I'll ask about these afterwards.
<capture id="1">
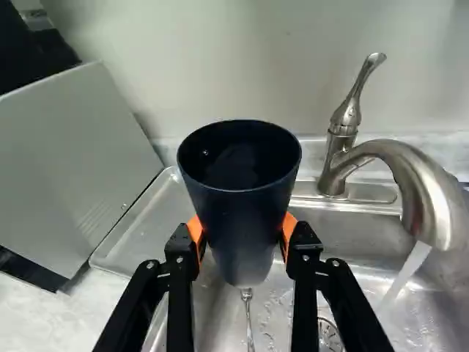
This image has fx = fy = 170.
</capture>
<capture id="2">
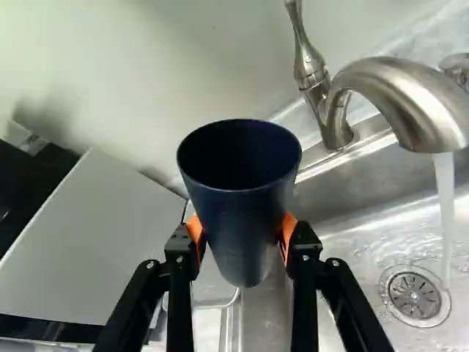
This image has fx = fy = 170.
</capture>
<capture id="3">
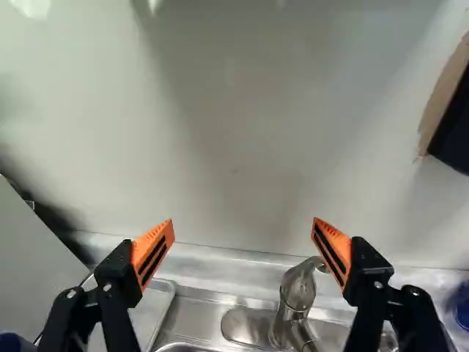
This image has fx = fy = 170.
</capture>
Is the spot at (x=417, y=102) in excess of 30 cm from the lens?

No.

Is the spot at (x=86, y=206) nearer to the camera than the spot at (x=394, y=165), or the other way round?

The spot at (x=394, y=165).

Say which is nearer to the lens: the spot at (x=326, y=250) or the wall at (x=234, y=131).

The spot at (x=326, y=250).

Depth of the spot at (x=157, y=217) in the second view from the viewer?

49.2 cm.

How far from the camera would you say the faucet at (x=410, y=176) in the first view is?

16.2 cm.

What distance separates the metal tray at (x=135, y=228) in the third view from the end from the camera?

45.5 cm.

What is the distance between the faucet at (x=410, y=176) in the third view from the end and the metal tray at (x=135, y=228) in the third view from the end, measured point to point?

53.9 cm.

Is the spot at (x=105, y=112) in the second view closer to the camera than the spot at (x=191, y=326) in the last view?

No.

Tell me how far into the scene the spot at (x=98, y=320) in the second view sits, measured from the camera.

31.3 cm.

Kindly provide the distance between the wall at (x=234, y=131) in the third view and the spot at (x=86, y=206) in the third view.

39.8 cm.

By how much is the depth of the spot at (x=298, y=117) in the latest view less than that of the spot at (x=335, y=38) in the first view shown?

8.8 cm.

